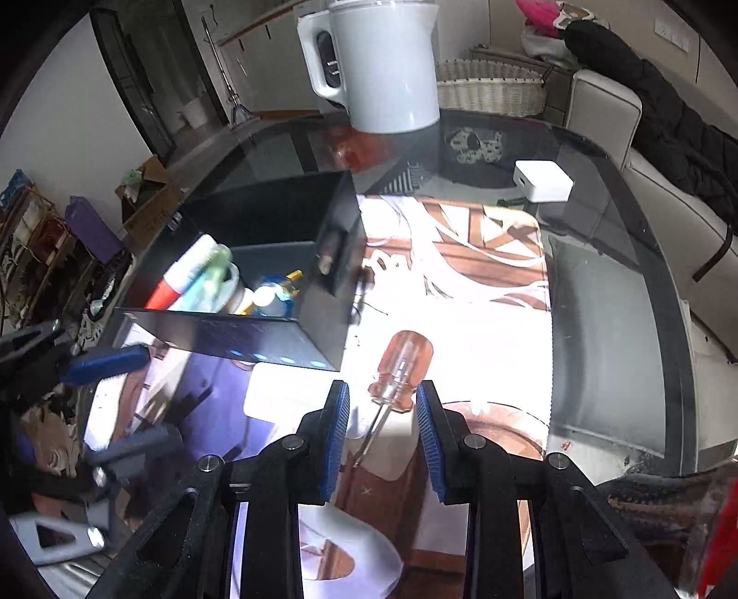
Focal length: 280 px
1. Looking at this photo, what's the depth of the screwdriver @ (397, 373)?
about 15.1cm
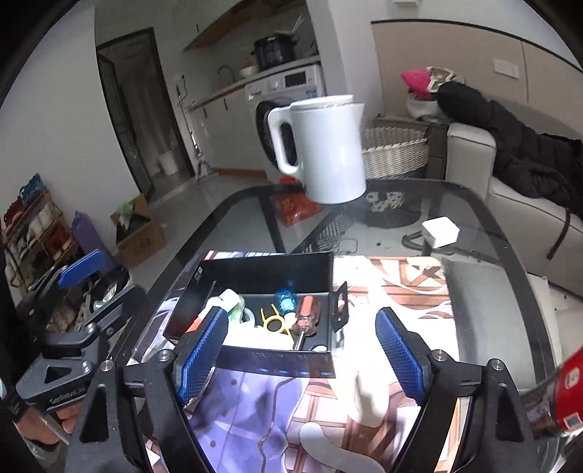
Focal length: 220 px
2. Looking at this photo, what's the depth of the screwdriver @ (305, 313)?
about 24.2cm
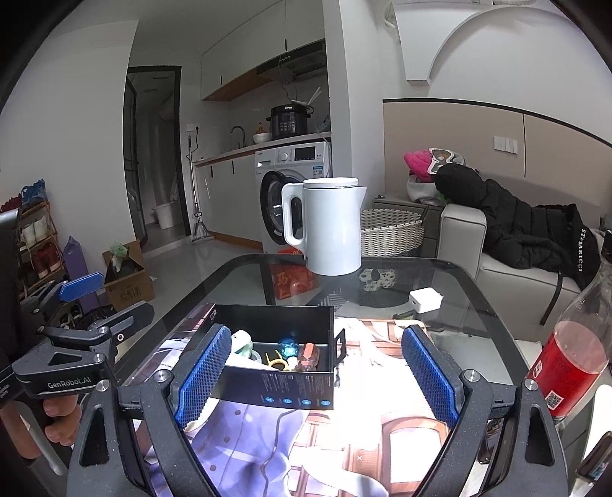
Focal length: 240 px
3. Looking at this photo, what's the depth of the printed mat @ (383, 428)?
about 20.4cm
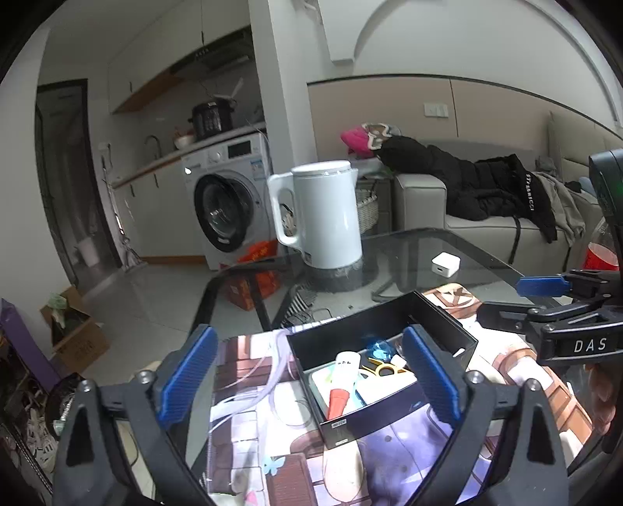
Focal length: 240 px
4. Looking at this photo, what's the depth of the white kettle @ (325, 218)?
about 49.3cm
